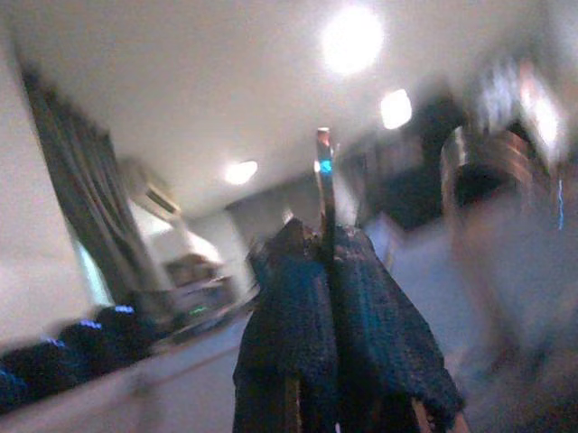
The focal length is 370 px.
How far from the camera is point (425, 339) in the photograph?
63 mm

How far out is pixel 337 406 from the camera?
0.198 ft

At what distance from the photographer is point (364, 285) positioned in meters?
0.068

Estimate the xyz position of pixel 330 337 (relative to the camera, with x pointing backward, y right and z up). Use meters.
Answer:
(-0.062, 0.006, -0.020)

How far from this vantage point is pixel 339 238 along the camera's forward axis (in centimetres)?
8.2

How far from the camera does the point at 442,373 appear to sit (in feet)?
0.195

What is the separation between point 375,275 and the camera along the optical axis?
0.071 m

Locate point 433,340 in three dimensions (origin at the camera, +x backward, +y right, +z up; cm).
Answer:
(-6.4, 2.5, -2.1)

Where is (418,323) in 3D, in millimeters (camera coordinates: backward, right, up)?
(-65, 22, -18)

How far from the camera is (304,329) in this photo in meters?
0.061

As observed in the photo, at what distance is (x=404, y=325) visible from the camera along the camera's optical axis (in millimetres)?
63

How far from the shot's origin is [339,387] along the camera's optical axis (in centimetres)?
6.1
